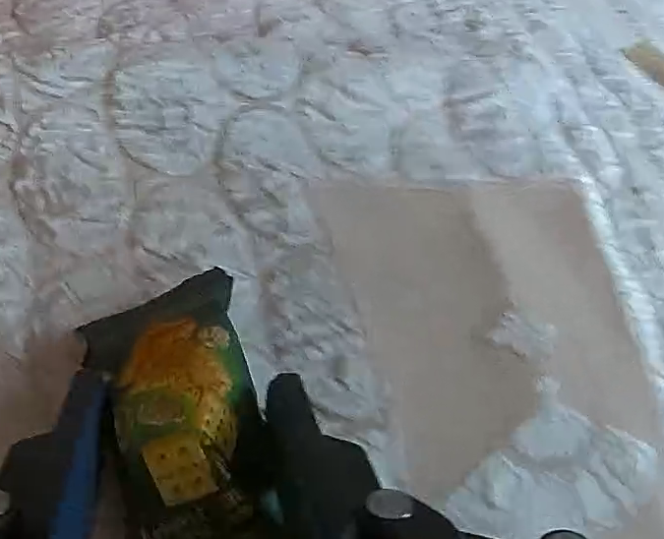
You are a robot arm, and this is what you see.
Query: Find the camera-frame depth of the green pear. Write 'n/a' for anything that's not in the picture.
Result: n/a
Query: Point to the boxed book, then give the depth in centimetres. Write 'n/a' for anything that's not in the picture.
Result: n/a
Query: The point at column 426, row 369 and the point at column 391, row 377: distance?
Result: Approx. 1.0 cm
